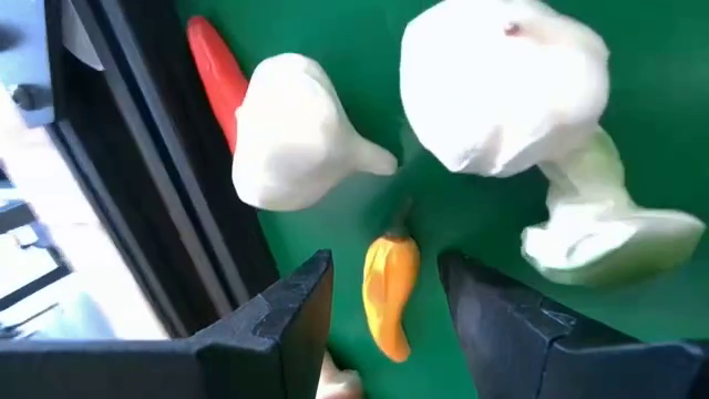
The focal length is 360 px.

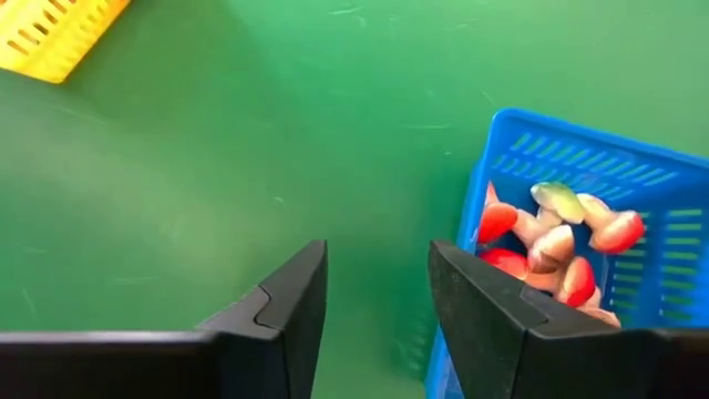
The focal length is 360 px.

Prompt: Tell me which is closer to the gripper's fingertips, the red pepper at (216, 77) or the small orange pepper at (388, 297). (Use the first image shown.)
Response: The small orange pepper.

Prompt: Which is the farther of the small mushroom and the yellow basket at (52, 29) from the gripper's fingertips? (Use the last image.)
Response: The yellow basket.

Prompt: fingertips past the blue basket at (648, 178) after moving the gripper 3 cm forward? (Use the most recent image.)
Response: No.

